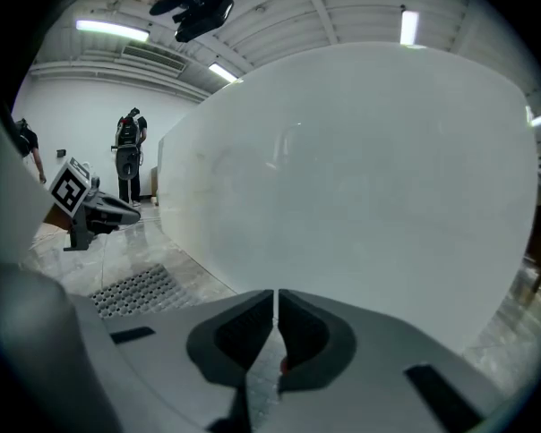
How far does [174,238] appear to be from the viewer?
0.61 metres

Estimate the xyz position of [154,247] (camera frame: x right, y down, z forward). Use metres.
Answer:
(-0.571, 0.145, 0.547)

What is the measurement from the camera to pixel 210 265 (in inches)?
16.55

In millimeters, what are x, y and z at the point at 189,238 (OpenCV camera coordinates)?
(-321, 84, 493)

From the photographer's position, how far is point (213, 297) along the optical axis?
32.9 cm

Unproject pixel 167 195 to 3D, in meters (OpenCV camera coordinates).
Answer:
(-0.527, -0.111, 0.603)

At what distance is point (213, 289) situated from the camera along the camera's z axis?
358mm

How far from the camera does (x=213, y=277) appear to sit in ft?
1.34

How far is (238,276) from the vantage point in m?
0.35

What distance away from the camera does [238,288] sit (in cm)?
36.0

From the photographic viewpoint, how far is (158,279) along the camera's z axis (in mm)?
350

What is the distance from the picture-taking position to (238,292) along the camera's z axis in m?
0.36
